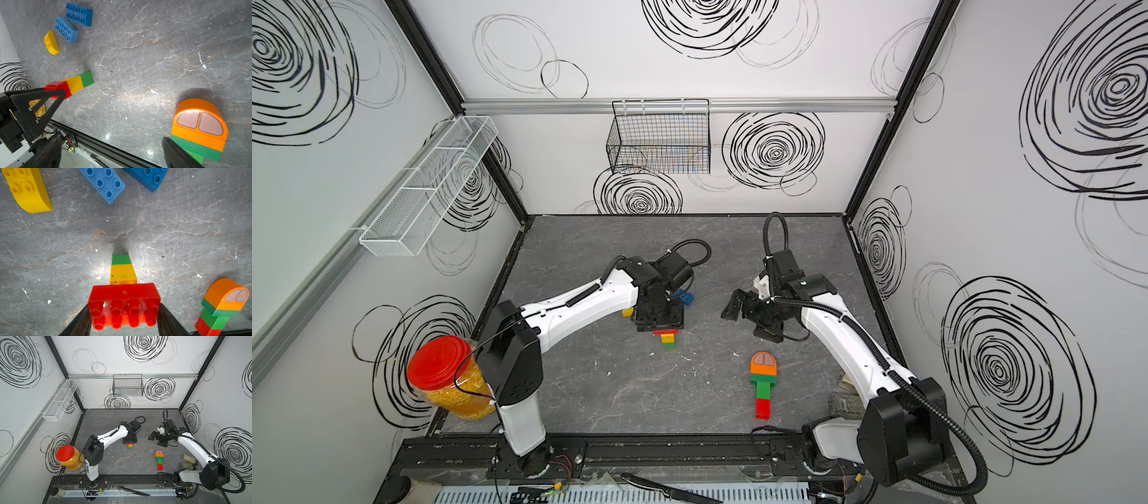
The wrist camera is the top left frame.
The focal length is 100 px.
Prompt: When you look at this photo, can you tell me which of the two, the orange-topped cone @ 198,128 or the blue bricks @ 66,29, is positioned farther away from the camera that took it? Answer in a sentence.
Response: The blue bricks is the farther one.

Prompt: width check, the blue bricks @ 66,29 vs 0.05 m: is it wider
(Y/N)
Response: N

